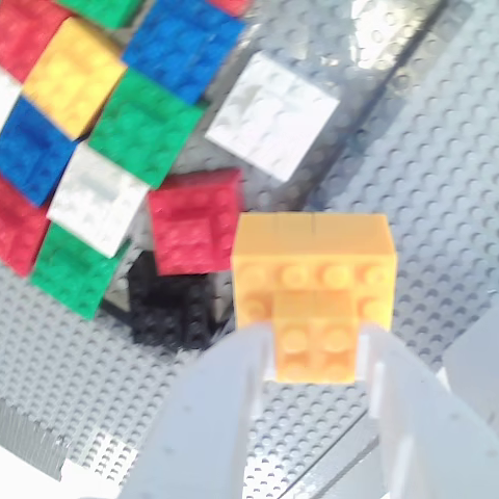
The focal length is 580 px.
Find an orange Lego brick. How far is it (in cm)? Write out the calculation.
Location: (312, 281)
Edge pixels: (234, 297), (393, 300)
Size in the image = sqrt((393 - 234)**2 + (300 - 297)**2) = 159 px
Physical size ~ 3.3 cm
Distance from the camera = focal length * physical size / size in the image = 580 * 3.3 / 159 = 12.0 cm
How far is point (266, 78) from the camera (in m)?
0.181
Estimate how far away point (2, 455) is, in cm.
31.1
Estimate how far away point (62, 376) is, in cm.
26.9
